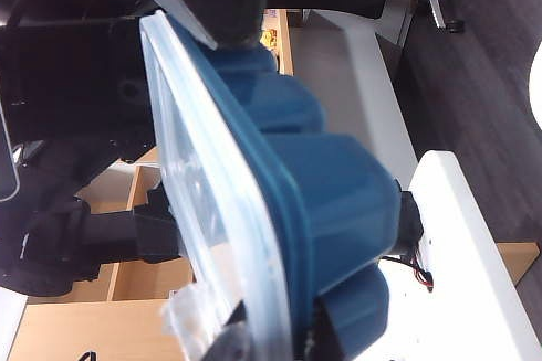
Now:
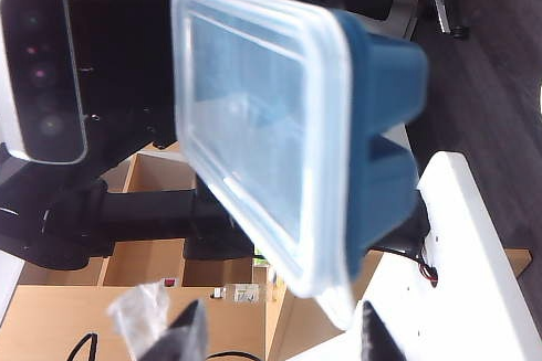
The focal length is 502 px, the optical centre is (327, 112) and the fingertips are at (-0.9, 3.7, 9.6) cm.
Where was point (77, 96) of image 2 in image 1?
[6, 134]
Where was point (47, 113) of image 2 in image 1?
out of view
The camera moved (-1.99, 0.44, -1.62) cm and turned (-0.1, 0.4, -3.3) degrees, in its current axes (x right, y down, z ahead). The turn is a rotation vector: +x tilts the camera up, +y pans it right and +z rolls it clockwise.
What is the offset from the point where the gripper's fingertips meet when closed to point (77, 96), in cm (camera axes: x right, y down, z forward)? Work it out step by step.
Match in image 1: (6, 134)
Lens distortion: small
Without the rotation = (6, 134) rotated by (0.1, -0.4, 3.3) degrees = (0, 115)
Shift in x = 0 - 77 = -77 px
Pixels from centre = 0 - 327 = -327 px
Depth = (focal length × move right - pixels from centre × move ahead) / shift = (502 × (-1.99) - (-327) × (-1.62)) / (-77) = (-998.98 - 529.74) / (-77) = -1528.72 / (-77) = 19.9 cm
Right of the camera = (x - centre x) × depth / focal length = (77 - 327) × 19.9 / 502 = -9.9 cm
Down from the camera = (y - centre y) × depth / focal length = (96 - 112) × 19.9 / 502 = -0.6 cm
Offset = (right, down, depth) - fingertips = (-9.9, -0.6, 19.9) - (-0.9, 3.7, 9.6) = (-9.0, -4.3, 10.3) cm
Would closing now pinch that exact spot? no
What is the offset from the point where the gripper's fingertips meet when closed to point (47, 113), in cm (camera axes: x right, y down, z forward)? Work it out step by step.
Match in image 1: out of view, so can't triangulate
Estimated depth ≈ 18.9 cm
Right of the camera = (x - centre x) × depth / focal length = (47 - 327) × 18.9 / 502 = -10.5 cm
Down from the camera = (y - centre y) × depth / focal length = (113 - 112) × 18.9 / 502 = 0.0 cm
Offset = (right, down, depth) - fingertips = (-10.5, 0.0, 18.9) - (-0.9, 3.7, 9.6) = (-9.6, -3.7, 9.3) cm
Would closing now pinch that exact spot? no
